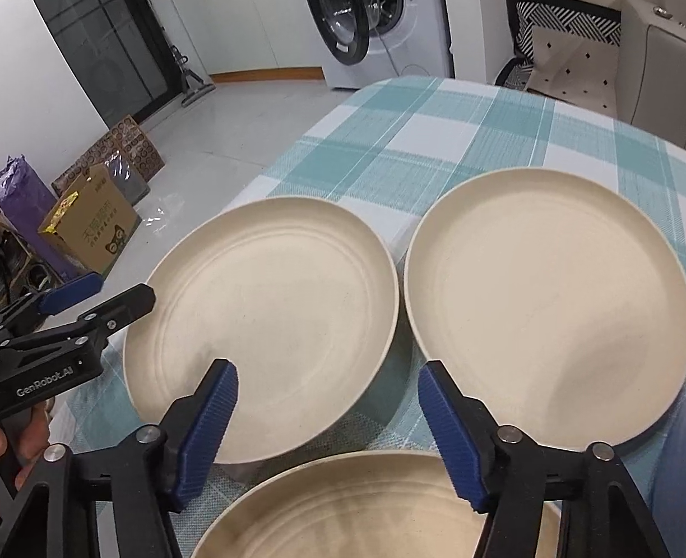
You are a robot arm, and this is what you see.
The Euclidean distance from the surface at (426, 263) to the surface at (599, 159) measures 0.225 m.
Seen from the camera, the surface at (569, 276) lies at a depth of 0.189 m.
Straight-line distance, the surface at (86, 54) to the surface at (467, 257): 2.436 m.
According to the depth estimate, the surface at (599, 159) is 0.244 m from the camera.
